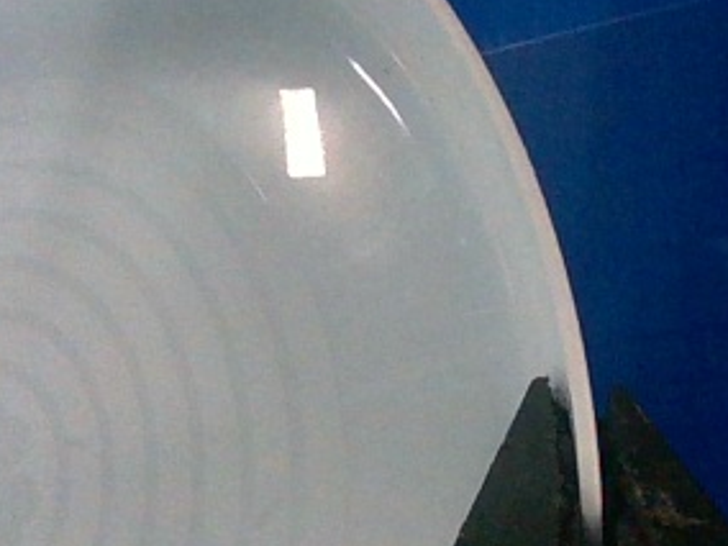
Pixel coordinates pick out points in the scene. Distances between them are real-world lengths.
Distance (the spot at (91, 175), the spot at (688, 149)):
36.5 cm
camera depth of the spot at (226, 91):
13.0 cm
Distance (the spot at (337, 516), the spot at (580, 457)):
4.1 cm
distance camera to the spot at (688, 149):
45.5 cm
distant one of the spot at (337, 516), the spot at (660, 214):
The spot at (660, 214)
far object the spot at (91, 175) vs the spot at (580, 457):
The spot at (91, 175)
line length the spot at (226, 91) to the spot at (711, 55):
40.5 cm
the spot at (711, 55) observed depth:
48.0 cm
